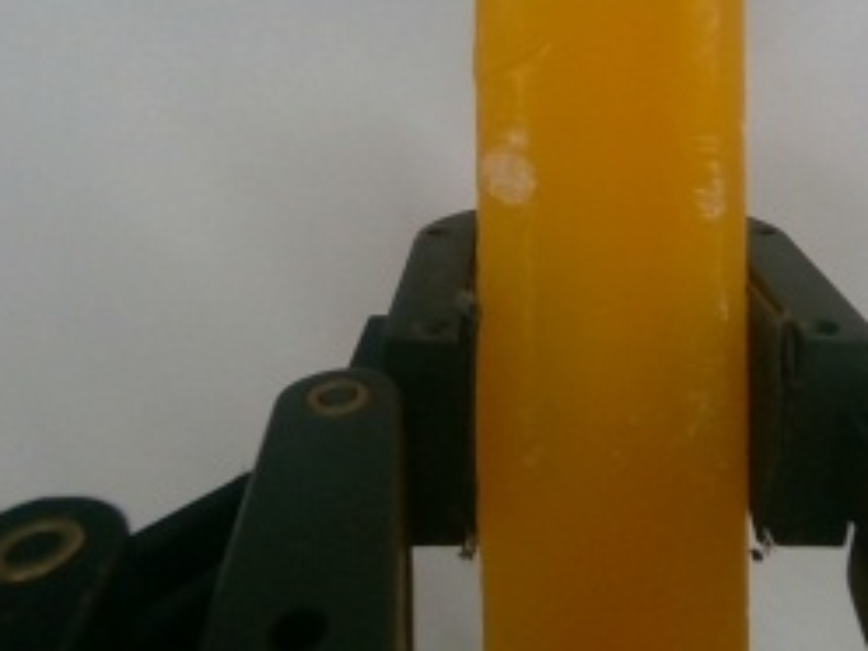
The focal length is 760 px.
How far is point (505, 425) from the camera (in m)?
0.09
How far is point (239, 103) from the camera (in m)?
0.23
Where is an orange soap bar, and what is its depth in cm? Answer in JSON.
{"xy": [610, 264], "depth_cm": 8.6}
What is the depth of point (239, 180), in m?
0.22
